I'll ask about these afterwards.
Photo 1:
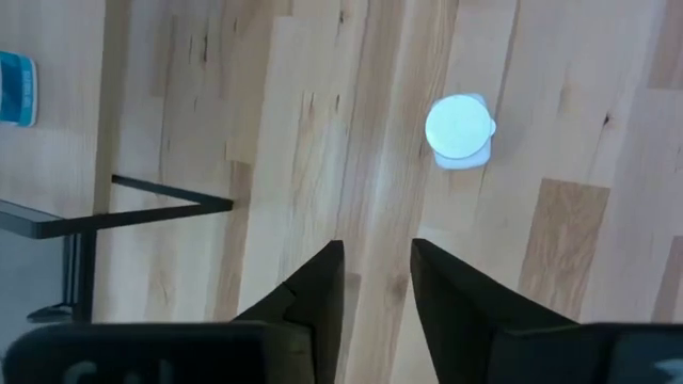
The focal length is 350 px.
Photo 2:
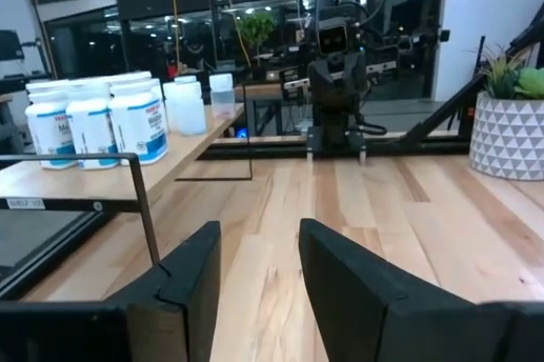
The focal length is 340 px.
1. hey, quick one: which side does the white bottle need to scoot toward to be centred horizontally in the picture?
Right.
